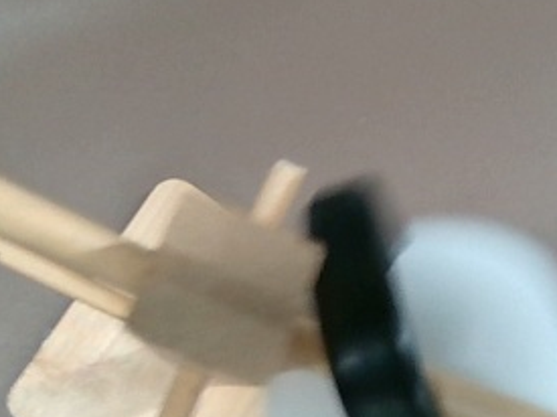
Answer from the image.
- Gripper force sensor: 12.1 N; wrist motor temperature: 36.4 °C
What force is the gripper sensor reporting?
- The gripper force sensor reads 12.1 N.
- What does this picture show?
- It shows a blurry close-up of pale wooden items, a black object and a pale, rounded object on a plain grey-brown surface.
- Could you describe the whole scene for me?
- Several light wooden pieces, including a flat one with a rounded corner and some stick-like ones, overlap in the lower left. A curved black object stands out in front of them, with a pale bluish-white rounded shape to its right. The background is a plain grey-brown surface.
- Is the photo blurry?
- Yes, much of it is blurred.
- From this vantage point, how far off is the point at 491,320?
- Estimated at 17.1 centimetres.
